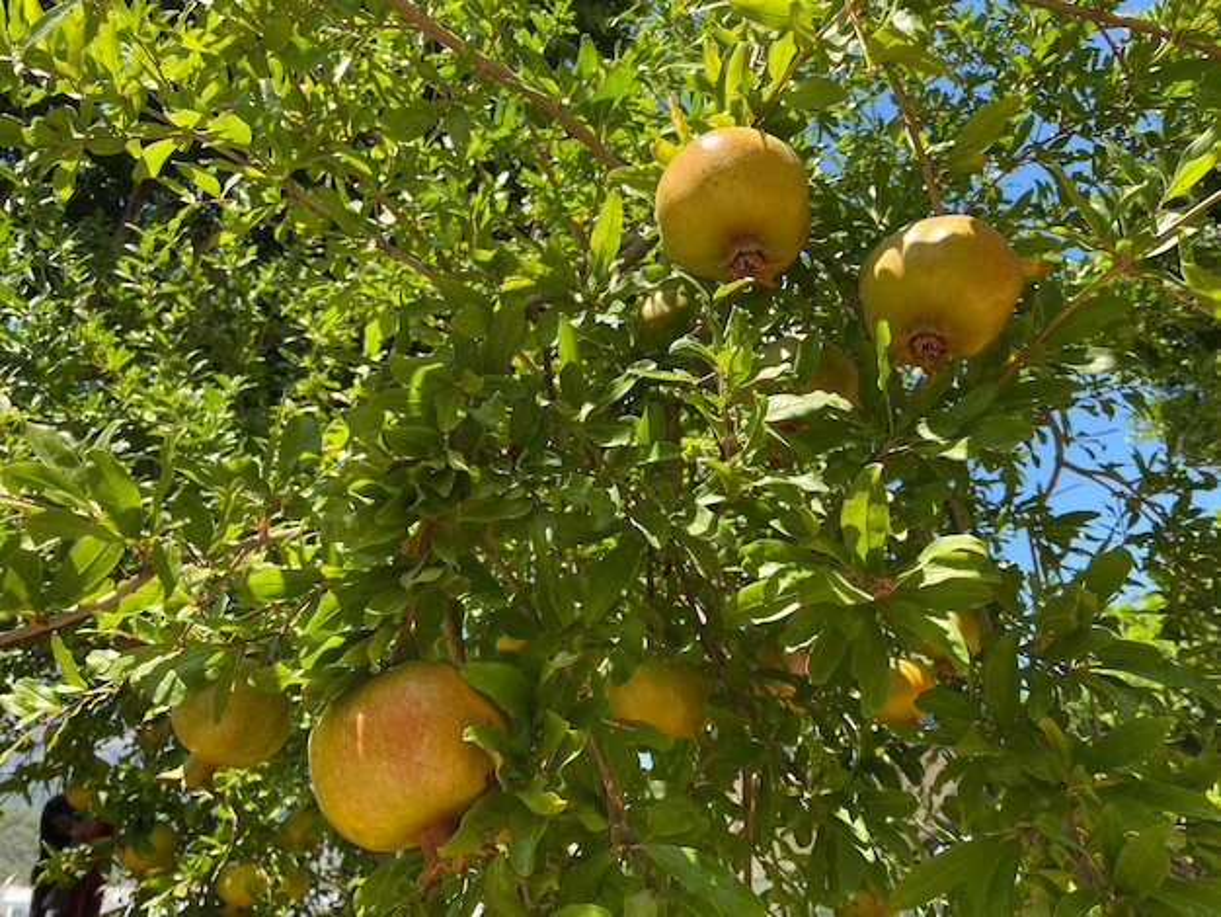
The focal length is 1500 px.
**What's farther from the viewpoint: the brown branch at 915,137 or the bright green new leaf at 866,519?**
The brown branch

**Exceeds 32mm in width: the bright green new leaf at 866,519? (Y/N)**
N

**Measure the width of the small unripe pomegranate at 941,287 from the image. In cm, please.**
Roughly 8.1cm

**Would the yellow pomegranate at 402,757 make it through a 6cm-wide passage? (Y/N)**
N

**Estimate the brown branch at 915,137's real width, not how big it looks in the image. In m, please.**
Roughly 0.006m

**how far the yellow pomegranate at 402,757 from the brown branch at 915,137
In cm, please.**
Roughly 41.0cm

